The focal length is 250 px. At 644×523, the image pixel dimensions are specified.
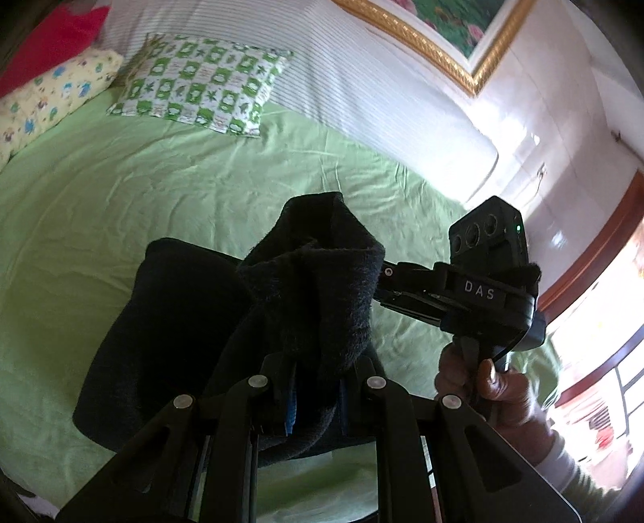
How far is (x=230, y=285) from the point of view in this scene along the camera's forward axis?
15.5 cm

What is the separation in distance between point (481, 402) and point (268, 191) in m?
0.39

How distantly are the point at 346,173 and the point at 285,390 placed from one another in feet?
1.73

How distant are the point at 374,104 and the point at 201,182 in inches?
19.28

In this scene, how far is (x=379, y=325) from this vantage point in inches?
11.27

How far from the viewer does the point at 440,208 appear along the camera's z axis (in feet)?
2.08

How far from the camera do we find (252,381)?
0.255ft

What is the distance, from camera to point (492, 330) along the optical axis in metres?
0.13

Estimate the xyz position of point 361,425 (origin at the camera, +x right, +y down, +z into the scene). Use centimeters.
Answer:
(1.4, 5.0, 6.6)

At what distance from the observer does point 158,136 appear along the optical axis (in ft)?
1.08

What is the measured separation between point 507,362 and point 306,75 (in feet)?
2.06

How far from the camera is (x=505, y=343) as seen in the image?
12.4 centimetres

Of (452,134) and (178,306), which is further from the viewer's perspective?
(452,134)

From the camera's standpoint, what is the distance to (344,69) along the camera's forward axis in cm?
44.9

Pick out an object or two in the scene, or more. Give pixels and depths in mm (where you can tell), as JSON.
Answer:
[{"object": "red cloth", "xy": [56, 36]}, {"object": "green-and-white patterned pillow", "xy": [201, 84], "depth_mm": 345}, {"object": "yellow printed pillow", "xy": [52, 100]}, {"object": "light green sheet", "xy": [120, 209], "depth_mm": 221}, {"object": "striped white bolster", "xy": [362, 81], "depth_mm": 481}]

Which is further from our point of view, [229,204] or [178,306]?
[229,204]

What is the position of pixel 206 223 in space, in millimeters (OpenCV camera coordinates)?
(-136, -55, 278)

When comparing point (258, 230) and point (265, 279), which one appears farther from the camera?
point (258, 230)
